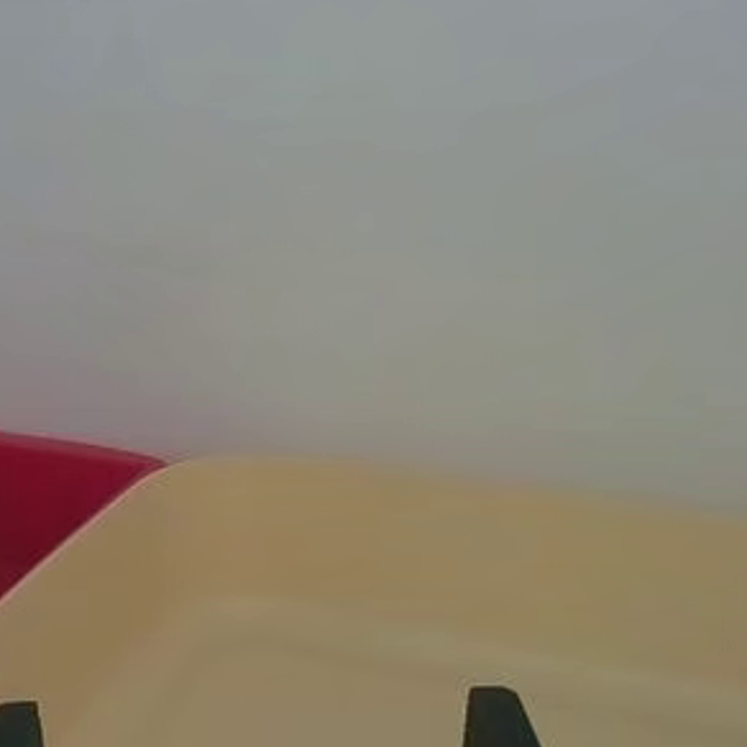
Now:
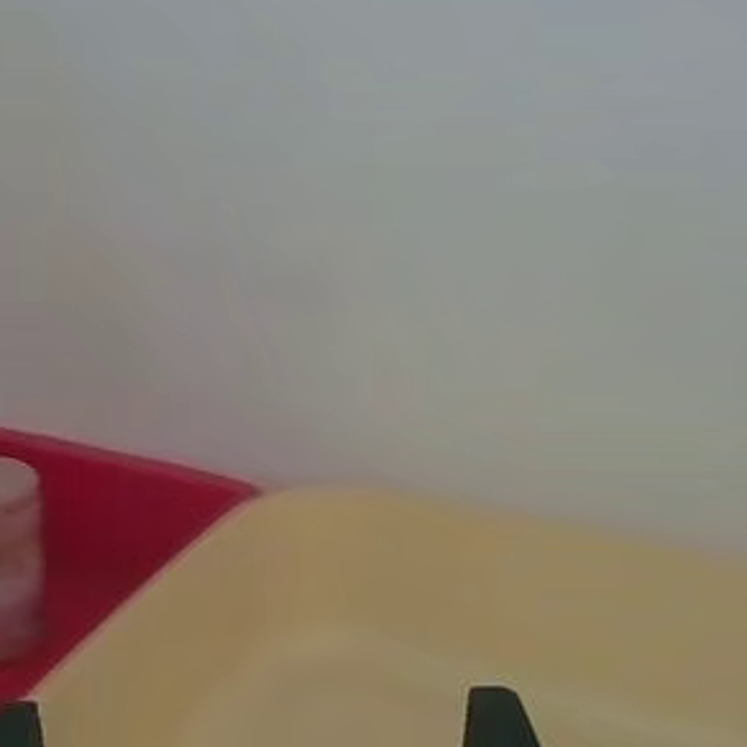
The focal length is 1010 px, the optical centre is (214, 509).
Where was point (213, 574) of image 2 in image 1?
[116, 545]
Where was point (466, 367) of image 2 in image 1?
[354, 333]
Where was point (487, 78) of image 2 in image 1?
[357, 49]
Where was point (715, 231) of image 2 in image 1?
[578, 192]
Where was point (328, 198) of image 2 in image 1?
[213, 172]
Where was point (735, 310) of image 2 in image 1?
[601, 267]
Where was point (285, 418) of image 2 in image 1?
[183, 391]
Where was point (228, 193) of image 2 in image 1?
[115, 170]
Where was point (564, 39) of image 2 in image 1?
[427, 10]
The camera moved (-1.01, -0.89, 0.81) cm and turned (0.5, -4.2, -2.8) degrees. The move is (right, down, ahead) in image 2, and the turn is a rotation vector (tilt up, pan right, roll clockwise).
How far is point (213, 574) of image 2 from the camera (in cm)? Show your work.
Same point in image 1: (116, 545)
Lens distortion: small
Corrected for the turn = (116, 545) rotated by (-0.5, 4.2, 2.8) degrees = (188, 551)
Parallax in x = 188 - 213 = -25 px
Pixels from centre = 188 - 214 = -26 px
Depth = (focal length · move right - pixels from centre · move ahead) / parallax = (1010 · (-1.01) - (-26) · 0.81) / (-25) = (-1020.1 - (-21.06)) / (-25) = -999.04 / (-25) = 40.0 cm
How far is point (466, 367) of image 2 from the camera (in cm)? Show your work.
Same point in image 1: (354, 333)
Lens distortion: small
Corrected for the turn = (354, 333) rotated by (-0.5, 4.2, 2.8) degrees = (438, 349)
Parallax in x = 438 - 466 = -28 px
Pixels from centre = 438 - 214 = 224 px
Depth = (focal length · move right - pixels from centre · move ahead) / parallax = (1010 · (-1.01) - 224 · 0.81) / (-28) = (-1020.1 - 181.44) / (-28) = -1201.54 / (-28) = 42.9 cm
